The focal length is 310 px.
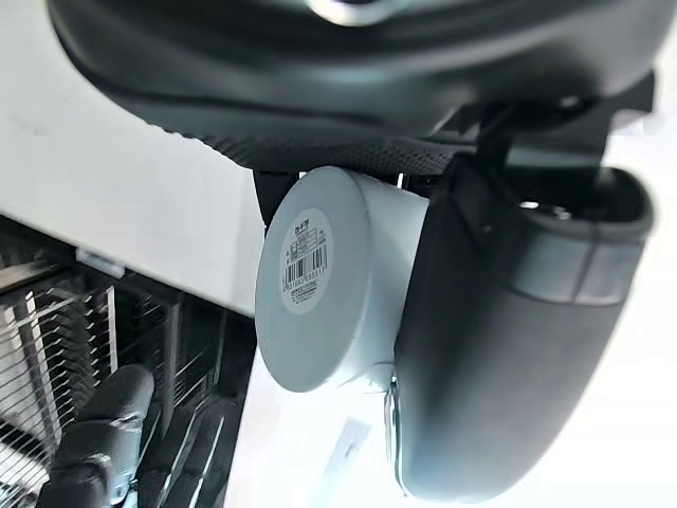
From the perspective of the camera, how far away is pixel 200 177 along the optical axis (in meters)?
0.257

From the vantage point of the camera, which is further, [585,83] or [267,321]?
[267,321]

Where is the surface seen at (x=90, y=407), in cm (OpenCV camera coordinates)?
(-11.9, 6.3, 14.2)

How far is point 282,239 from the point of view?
4.15 inches

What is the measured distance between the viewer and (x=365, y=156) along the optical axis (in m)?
0.085

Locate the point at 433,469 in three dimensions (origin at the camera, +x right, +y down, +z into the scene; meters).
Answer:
(0.017, 0.042, 0.066)

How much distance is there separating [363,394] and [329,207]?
50 mm

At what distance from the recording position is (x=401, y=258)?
0.243 ft

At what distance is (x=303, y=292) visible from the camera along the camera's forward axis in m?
0.092

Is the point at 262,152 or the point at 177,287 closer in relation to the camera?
the point at 262,152

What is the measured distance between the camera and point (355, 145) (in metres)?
0.078

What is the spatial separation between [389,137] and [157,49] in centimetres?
3.7

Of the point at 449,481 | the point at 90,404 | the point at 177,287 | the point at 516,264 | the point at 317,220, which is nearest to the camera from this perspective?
the point at 516,264

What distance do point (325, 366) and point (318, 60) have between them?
0.207 feet

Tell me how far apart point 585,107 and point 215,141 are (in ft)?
0.231

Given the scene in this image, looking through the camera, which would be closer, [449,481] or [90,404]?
[449,481]

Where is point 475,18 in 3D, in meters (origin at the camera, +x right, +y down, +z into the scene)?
(0.014, -0.028, 0.035)

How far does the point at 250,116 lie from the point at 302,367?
0.206 ft

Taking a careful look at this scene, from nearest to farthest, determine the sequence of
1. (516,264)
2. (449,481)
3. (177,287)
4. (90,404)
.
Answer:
(516,264) < (449,481) < (90,404) < (177,287)

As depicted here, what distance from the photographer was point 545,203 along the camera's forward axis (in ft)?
0.161

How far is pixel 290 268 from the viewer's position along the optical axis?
0.099 meters

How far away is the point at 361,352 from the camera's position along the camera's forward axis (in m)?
0.073

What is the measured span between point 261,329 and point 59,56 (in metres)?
0.306
